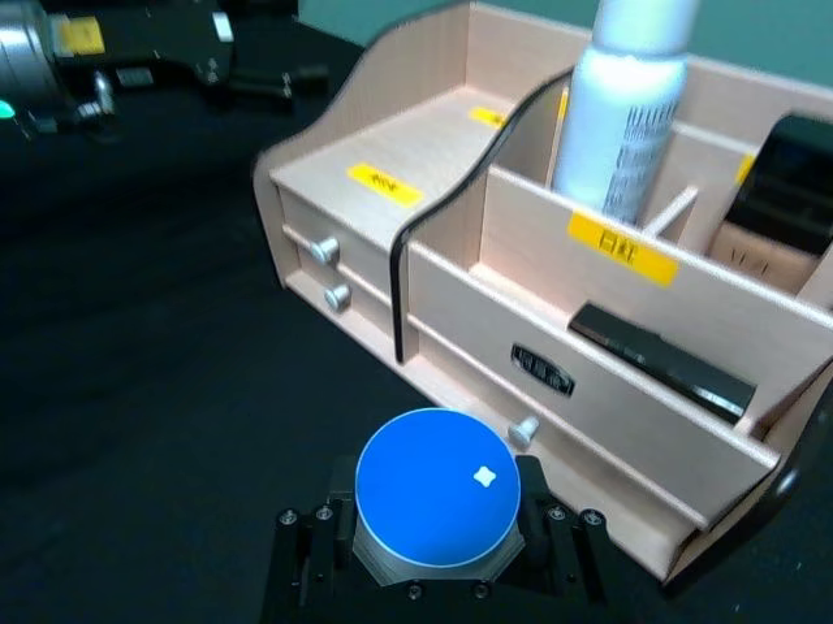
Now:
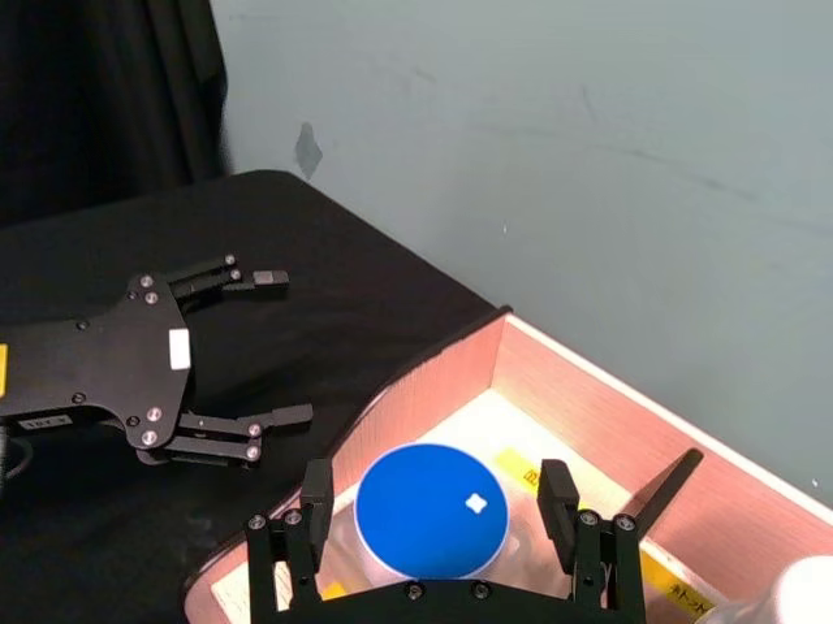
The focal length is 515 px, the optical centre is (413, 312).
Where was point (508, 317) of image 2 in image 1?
[472, 5]
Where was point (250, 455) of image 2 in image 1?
[286, 93]
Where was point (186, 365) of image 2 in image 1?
[230, 39]
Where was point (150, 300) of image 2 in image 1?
[196, 1]
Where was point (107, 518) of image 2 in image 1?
[177, 224]
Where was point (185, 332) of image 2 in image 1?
[225, 14]
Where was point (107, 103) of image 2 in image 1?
out of view
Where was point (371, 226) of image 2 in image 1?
[362, 47]
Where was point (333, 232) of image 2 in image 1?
[328, 53]
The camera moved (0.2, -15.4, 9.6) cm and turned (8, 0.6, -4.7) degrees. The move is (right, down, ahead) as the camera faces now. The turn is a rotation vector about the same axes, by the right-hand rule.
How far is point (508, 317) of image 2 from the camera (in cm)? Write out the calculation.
In image 1: (472, 5)
Lens distortion: small
Without the rotation = (472, 5) rotated by (-8, -0.6, 4.7) degrees = (483, 101)
Shift in y = 101 - 317 = -216 px
Pixels from centre = 101 - 312 = -211 px
Depth = (focal length · move down - pixels from centre · move ahead) / shift = (515 · (-15.4) - (-211) · 9.6) / (-216) = (-7931 - (-2025.6)) / (-216) = -5905.4 / (-216) = 27.3 cm
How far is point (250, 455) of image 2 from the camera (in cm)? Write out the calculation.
In image 1: (286, 93)
Lens distortion: small
Without the rotation = (286, 93) rotated by (-8, -0.6, 4.7) degrees = (301, 164)
Shift in y = 164 - 455 = -291 px
Pixels from centre = 164 - 312 = -148 px
Depth = (focal length · move down - pixels from centre · move ahead) / shift = (515 · (-15.4) - (-148) · 9.6) / (-291) = (-7931 - (-1420.8)) / (-291) = -6510.2 / (-291) = 22.4 cm
